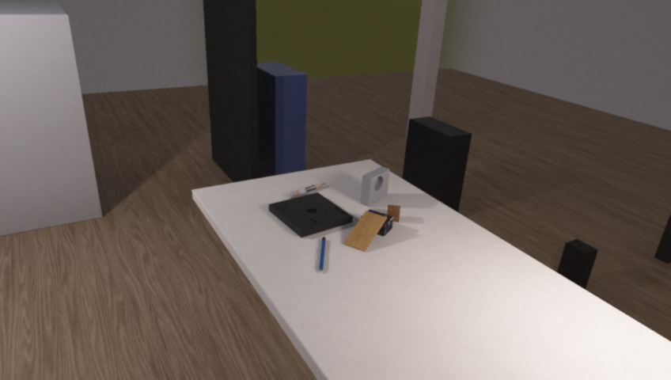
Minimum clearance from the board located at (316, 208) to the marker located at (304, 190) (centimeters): 3.2
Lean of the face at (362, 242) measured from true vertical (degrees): 69
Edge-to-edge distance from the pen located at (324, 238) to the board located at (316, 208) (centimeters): 3.2
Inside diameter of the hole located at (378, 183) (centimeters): 4.2
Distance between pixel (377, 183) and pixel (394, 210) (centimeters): 13.6
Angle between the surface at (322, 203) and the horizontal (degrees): 0
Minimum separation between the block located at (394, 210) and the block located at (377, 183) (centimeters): 6.5
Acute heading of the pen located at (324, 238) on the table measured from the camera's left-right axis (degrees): 89
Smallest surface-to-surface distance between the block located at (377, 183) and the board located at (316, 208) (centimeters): 8.4
